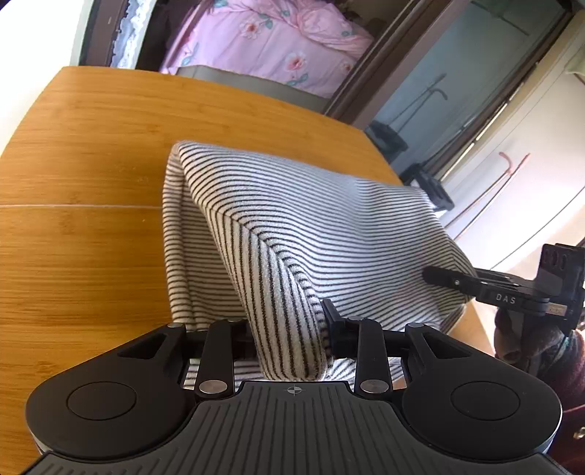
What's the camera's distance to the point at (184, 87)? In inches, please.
Roughly 12.4 in from the viewpoint.
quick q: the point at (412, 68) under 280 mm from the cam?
no
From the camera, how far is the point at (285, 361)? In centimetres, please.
The point at (285, 361) sits about 11.0 cm away.
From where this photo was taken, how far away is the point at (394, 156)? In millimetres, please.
It's about 1351 mm away.
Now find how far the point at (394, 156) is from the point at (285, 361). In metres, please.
About 1.446 m apart.
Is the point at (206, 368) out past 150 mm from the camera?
no
